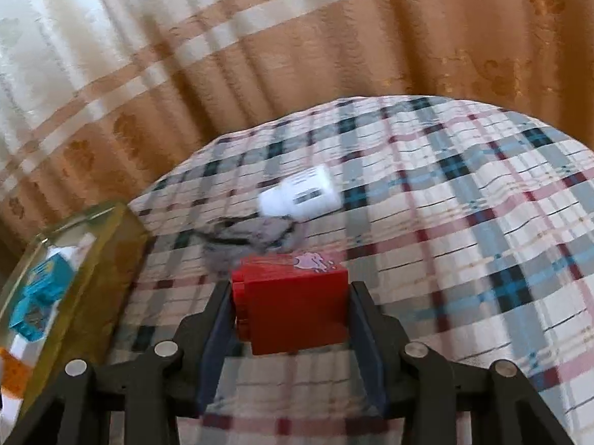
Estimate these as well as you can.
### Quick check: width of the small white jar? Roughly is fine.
3 cm

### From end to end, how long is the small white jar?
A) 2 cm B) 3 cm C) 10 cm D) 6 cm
D

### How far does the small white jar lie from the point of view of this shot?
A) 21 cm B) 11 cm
A

